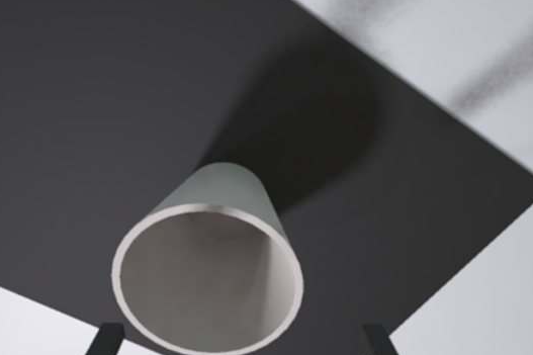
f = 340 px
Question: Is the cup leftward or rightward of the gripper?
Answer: left

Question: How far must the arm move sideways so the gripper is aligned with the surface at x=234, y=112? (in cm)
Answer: 0.5 left

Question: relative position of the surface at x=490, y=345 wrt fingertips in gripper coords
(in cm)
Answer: 19.1 right, then 10.8 down, then 10.1 forward

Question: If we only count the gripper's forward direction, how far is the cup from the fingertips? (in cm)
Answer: 7.0

